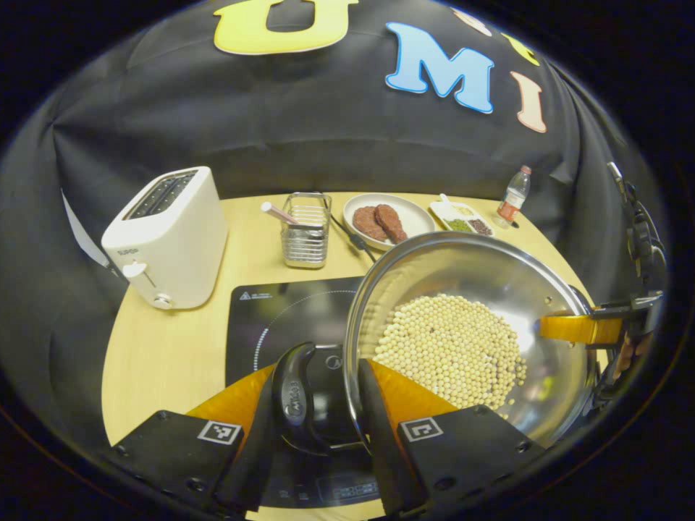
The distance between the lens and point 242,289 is 298 mm.
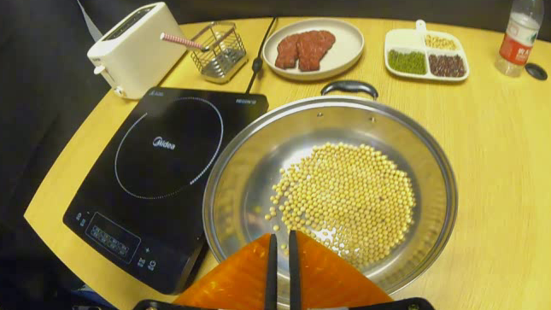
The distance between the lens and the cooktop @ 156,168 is 375 mm.
